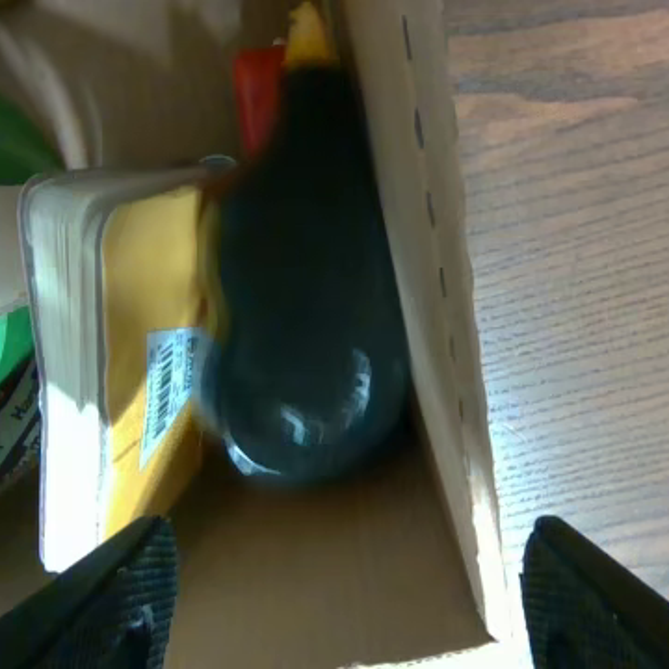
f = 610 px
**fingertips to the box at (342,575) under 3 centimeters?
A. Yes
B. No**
B

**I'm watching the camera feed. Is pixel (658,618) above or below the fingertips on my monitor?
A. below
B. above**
A

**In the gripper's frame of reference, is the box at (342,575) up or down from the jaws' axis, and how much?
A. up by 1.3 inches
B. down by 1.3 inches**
B

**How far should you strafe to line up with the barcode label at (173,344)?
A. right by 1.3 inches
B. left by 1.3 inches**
B

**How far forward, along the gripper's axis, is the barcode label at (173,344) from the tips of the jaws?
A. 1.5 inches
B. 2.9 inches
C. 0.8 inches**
A

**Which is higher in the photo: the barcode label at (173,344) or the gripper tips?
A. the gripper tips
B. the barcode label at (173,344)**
B

